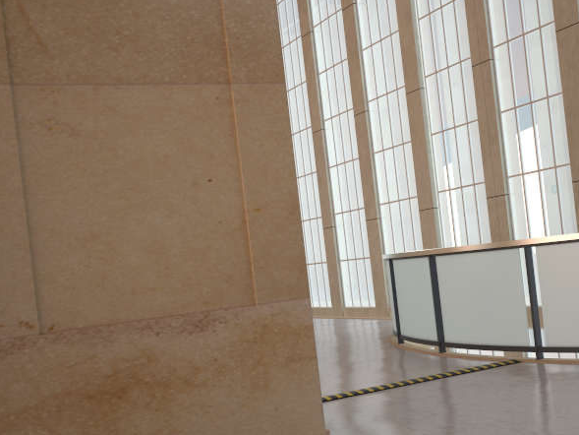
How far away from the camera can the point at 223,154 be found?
8.17 meters

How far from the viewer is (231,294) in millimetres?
8068

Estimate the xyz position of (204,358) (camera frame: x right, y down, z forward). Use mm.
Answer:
(-759, 1272, 7878)

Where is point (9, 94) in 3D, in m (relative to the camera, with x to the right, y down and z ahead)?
(-2.28, -1.00, 7.44)

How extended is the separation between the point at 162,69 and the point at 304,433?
3.60 metres

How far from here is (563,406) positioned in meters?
8.72

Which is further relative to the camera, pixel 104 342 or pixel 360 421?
pixel 360 421

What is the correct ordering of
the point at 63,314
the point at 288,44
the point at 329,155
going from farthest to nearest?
1. the point at 288,44
2. the point at 329,155
3. the point at 63,314

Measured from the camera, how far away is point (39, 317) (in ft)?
24.2

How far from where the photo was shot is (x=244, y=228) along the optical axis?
818 cm

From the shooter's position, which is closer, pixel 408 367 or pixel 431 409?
pixel 431 409

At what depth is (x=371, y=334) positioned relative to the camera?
19.6 meters

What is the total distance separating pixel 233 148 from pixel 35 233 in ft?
6.32

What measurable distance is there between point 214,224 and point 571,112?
13.9 meters

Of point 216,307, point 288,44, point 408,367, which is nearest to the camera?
point 216,307

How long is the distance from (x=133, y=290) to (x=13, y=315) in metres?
1.00

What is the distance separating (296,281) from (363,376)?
5.00m

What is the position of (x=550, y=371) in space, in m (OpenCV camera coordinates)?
(3.43, 2.02, 11.11)

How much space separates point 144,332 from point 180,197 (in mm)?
1243

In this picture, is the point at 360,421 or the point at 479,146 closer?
the point at 360,421

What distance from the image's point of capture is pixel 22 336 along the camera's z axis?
23.9 ft

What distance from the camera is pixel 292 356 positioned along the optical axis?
27.0ft

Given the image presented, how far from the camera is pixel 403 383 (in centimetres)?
1151
